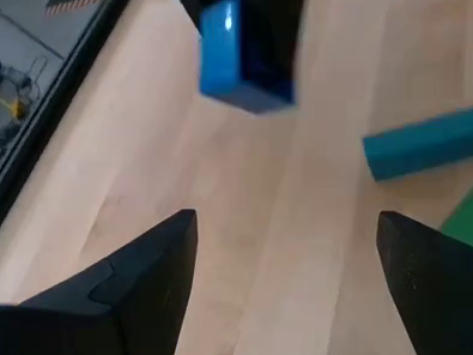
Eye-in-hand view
Q: From the blue block at (x=470, y=132), is the gripper toward the right or left edge of the image? Format: JSON
A: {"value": "left"}
Q: i'm wondering: would 1 inch forward take the fingertips past the blue block at (x=470, y=132)? Format: JSON
A: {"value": false}
